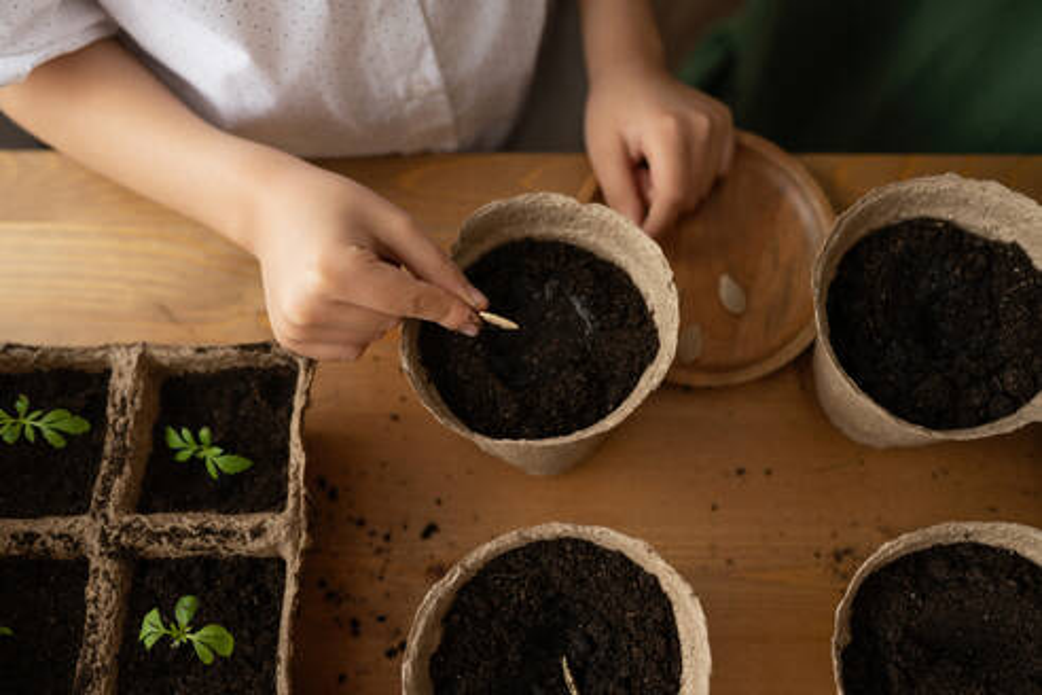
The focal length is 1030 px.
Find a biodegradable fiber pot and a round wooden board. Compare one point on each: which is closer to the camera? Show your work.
Biodegradable fiber pot: at (594, 240), depth: about 32.1 cm
Round wooden board: at (755, 257), depth: about 35.5 cm
Depths: 32.1 < 35.5
Closer: biodegradable fiber pot
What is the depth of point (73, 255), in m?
0.351
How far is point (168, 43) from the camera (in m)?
0.330
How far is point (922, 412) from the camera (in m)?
0.305
